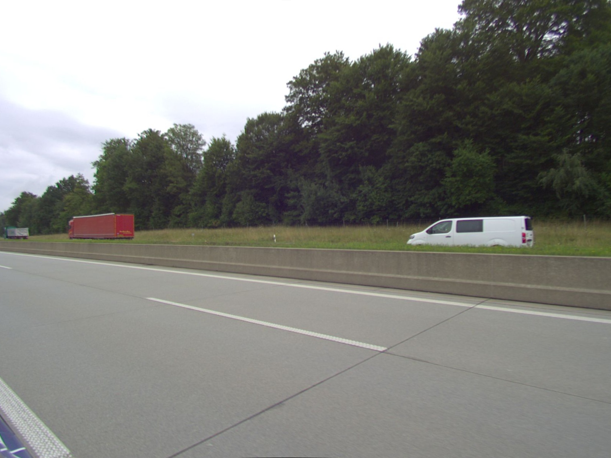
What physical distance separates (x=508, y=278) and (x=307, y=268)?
5627 mm

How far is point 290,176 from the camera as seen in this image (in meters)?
59.0

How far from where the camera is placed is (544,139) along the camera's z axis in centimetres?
3293

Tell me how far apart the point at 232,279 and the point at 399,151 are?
3500 cm

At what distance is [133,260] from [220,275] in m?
8.54

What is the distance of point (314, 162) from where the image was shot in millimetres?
58720

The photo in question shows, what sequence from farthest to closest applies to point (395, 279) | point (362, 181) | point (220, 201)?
point (220, 201) > point (362, 181) > point (395, 279)

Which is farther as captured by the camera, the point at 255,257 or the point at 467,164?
the point at 467,164

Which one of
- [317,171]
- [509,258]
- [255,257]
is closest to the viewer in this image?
[509,258]

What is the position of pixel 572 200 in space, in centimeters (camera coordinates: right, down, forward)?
(2270, -233, 3353)

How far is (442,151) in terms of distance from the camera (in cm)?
3984

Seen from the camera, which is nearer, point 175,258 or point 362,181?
point 175,258

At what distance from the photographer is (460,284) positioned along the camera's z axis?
9.05 m

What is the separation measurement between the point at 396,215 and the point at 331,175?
9.93 m

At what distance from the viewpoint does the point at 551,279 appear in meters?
7.95

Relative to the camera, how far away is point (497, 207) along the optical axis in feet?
124

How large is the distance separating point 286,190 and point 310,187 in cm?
966

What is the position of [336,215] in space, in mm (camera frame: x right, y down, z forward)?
(3902, -1779, 49472)

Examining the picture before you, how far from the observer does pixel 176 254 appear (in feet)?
55.8

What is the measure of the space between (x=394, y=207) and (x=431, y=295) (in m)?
37.9

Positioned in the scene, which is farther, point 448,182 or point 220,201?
point 220,201

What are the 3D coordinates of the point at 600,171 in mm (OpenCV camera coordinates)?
(25034, -4722, 33552)

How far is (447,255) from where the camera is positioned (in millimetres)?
9342
